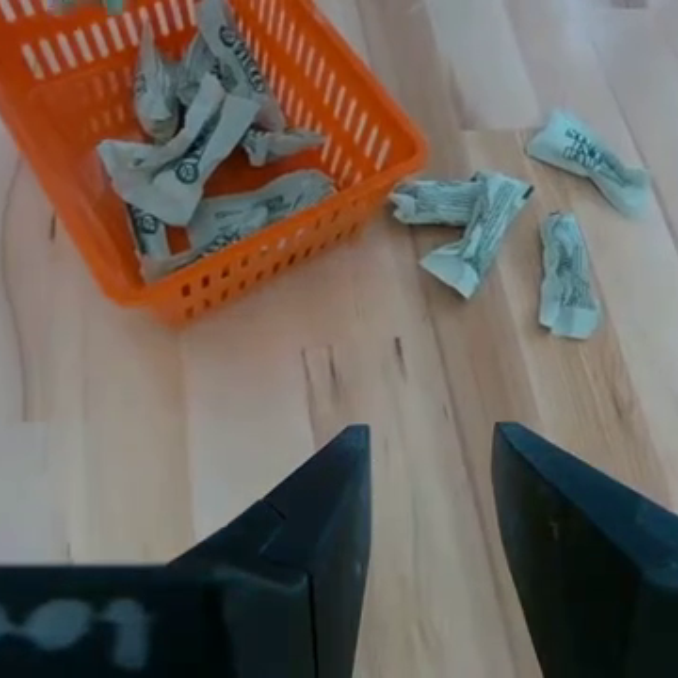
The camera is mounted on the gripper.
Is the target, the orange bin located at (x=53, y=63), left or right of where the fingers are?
Left.
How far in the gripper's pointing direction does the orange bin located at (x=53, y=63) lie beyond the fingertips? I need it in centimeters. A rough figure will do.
Approximately 18 cm.
